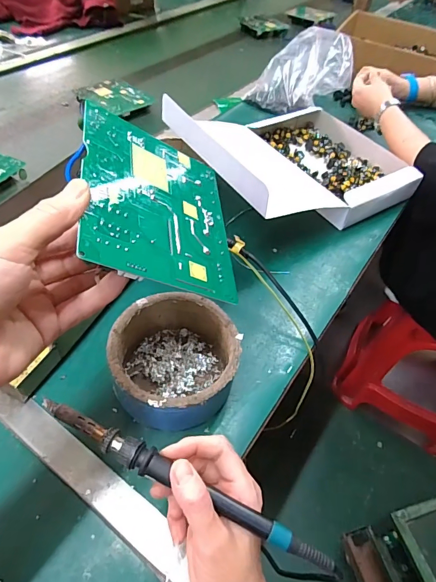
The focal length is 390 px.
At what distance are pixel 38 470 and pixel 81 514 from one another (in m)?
0.06

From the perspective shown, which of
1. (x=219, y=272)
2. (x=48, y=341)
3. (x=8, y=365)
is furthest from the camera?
(x=219, y=272)

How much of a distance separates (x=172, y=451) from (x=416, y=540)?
2.162 ft

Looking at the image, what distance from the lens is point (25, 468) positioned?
0.34m

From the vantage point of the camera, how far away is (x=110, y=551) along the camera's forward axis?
311mm

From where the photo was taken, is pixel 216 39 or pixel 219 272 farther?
pixel 216 39

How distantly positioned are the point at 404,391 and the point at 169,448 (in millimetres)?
1383

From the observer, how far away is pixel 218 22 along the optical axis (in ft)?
3.87

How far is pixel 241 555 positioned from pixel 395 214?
1.755 ft

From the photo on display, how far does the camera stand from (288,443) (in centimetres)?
146.1

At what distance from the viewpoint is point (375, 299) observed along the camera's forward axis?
4.313 feet

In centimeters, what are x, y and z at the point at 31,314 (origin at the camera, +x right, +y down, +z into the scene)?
(-10.2, 1.3, 21.2)

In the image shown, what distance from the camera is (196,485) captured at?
265 millimetres

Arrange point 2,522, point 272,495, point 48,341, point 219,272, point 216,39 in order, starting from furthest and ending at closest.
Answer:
point 272,495, point 216,39, point 2,522, point 219,272, point 48,341

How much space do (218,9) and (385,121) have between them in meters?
0.89

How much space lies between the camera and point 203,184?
305 mm

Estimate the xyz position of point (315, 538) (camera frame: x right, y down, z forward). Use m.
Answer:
(0.264, 0.667, 1.044)

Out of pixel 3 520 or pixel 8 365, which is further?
pixel 3 520

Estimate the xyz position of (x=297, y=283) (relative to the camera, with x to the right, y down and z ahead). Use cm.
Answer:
(10.5, -1.0, 51.1)

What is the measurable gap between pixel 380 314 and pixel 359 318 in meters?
0.11

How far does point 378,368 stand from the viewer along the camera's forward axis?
3.677 ft

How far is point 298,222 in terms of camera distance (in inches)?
23.19

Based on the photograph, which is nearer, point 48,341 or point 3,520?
point 48,341
